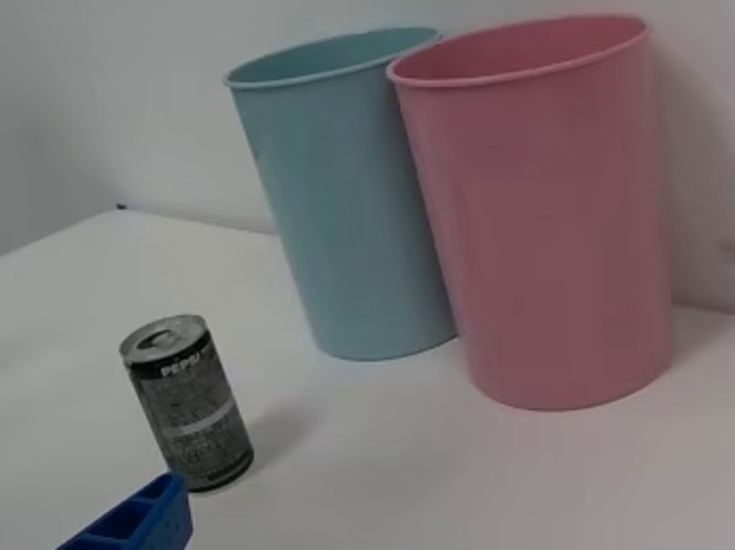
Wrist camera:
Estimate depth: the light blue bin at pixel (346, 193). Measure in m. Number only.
0.579
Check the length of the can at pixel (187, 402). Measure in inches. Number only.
4.5
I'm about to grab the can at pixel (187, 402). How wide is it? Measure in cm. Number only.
5.2
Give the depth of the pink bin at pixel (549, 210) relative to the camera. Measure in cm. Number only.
47.9
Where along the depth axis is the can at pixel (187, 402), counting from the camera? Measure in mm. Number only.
498
